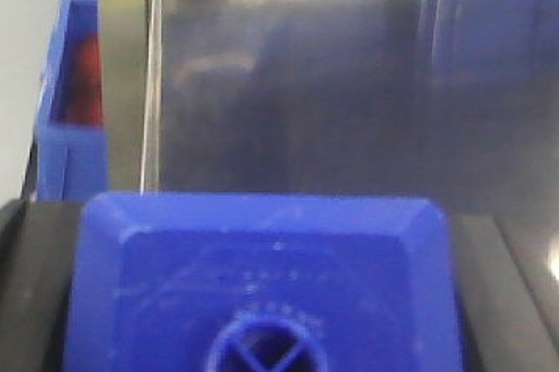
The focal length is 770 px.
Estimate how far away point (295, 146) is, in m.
0.48
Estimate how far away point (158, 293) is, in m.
0.08
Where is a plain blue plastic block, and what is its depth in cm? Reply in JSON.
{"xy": [263, 341], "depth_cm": 7.9}
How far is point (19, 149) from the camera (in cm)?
154.8
